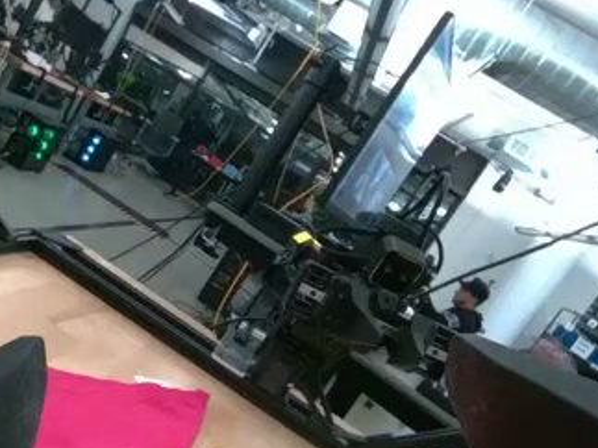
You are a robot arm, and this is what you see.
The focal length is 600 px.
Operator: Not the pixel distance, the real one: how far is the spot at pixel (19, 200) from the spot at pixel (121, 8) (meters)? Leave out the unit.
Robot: 2.04
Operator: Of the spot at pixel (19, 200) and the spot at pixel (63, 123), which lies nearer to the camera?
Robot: spot at pixel (19, 200)
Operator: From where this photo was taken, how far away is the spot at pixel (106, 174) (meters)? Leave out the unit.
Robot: 4.58
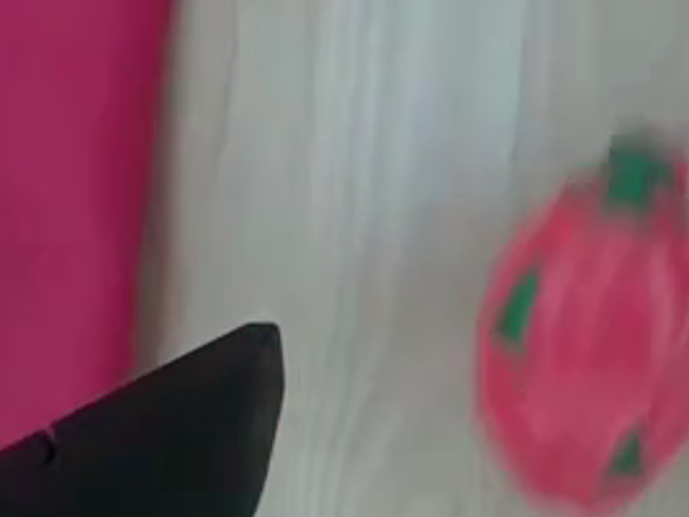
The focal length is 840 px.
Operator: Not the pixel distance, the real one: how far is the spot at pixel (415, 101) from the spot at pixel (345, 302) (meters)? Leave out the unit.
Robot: 0.05
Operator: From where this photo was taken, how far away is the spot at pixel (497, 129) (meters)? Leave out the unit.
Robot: 0.18
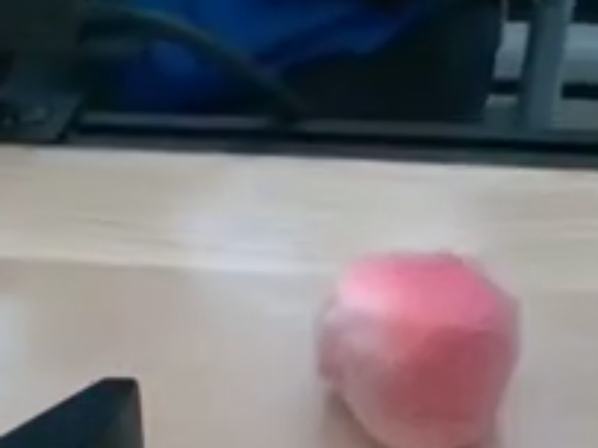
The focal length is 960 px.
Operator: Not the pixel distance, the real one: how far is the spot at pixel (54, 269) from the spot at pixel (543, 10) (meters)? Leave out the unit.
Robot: 0.75
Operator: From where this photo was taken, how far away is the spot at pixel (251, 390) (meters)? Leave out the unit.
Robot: 0.16
